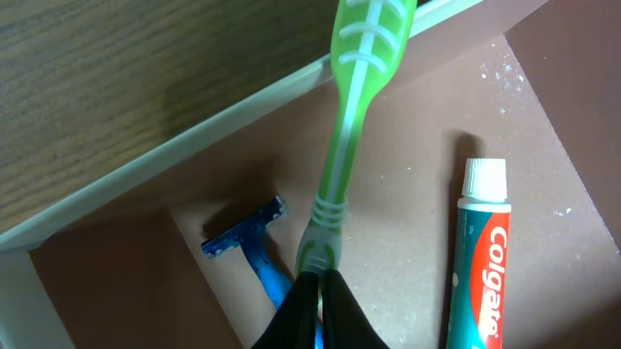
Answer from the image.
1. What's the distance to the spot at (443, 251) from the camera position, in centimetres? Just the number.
15.4
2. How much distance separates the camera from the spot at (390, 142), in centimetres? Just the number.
15.3
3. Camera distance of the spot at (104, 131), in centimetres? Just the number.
15.4
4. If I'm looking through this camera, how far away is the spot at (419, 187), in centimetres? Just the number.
15.4
